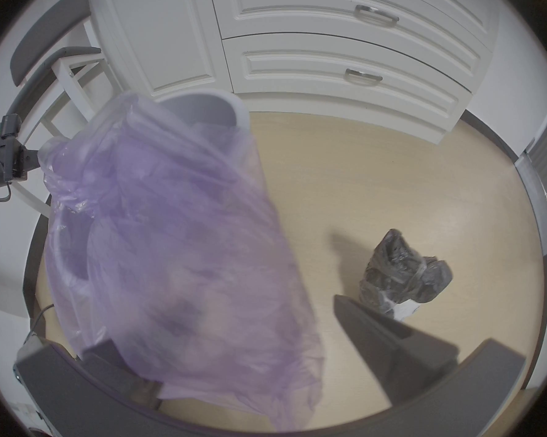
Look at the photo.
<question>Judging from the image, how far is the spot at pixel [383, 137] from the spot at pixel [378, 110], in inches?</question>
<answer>3.7</answer>
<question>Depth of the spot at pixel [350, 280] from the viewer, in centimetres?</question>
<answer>27.1</answer>
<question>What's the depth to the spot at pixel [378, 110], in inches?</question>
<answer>16.2</answer>
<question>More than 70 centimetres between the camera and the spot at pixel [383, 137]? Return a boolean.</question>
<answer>False</answer>
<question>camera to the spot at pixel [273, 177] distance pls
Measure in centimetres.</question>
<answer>37.6</answer>
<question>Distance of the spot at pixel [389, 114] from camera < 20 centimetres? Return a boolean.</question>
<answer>False</answer>
